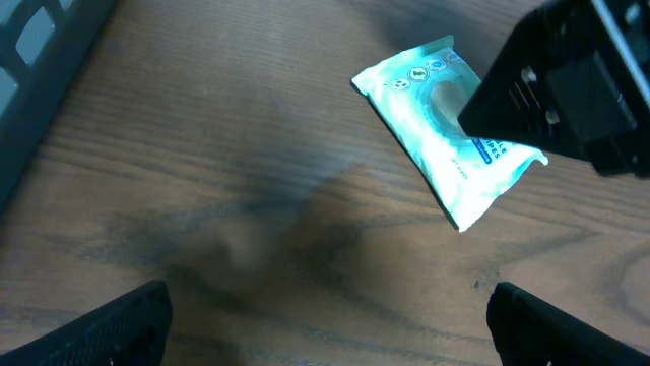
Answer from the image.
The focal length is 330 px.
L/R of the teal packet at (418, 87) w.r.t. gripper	right
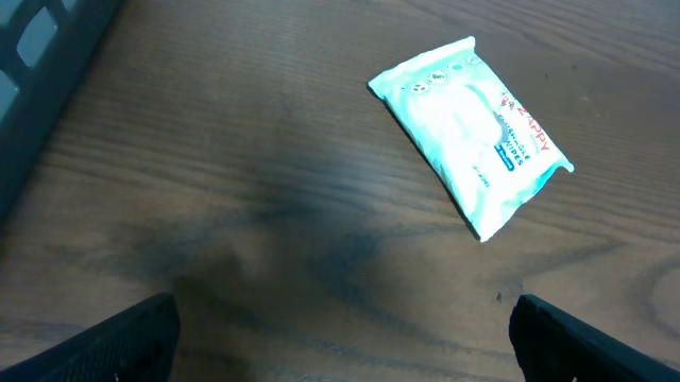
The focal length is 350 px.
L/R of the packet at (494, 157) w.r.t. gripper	right
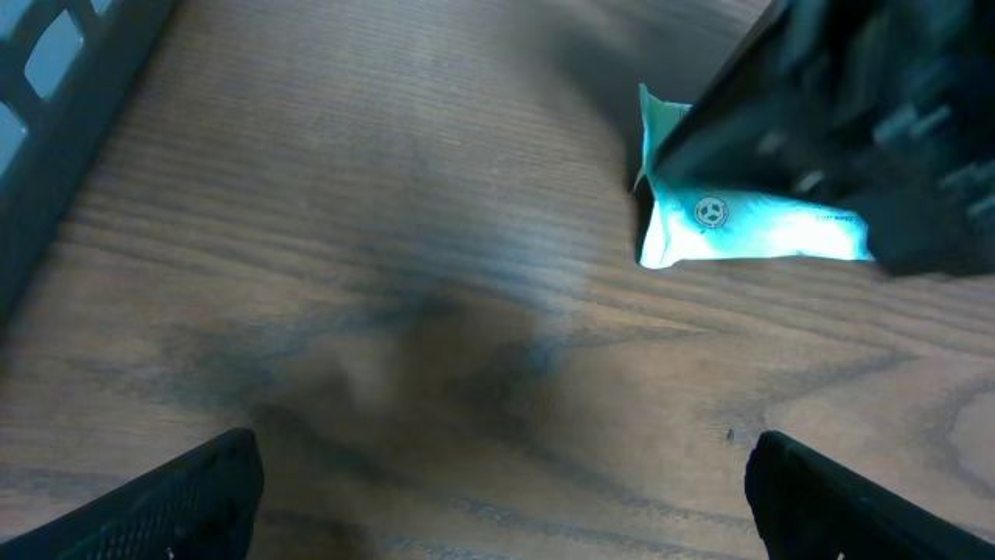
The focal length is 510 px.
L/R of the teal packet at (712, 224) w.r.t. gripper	right
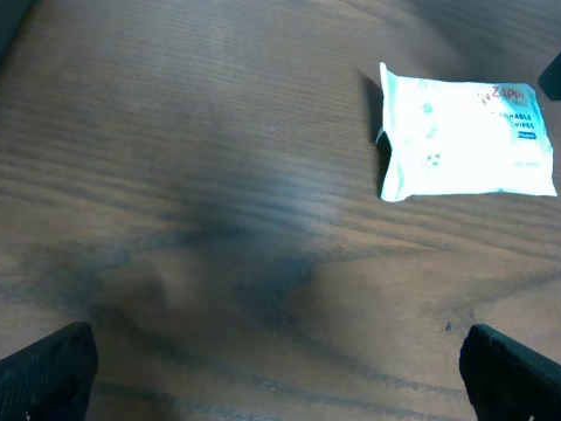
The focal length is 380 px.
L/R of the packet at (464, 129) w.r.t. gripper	right
